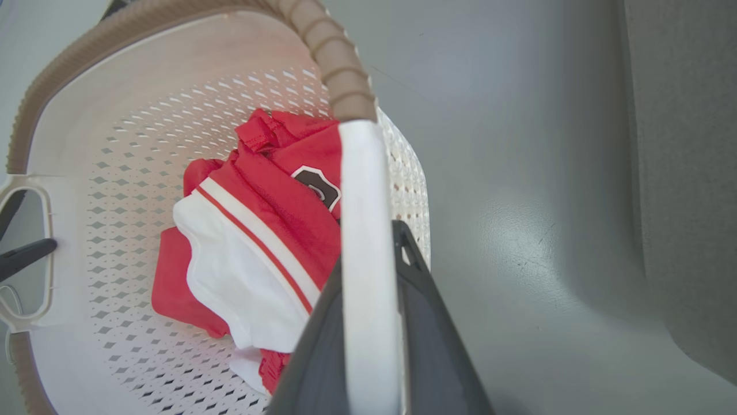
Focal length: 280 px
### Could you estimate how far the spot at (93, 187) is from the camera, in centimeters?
21.8 cm

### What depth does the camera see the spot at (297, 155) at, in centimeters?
17.7 cm

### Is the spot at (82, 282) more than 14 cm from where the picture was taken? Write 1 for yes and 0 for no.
1

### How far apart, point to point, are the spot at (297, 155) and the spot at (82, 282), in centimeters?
21.1 cm

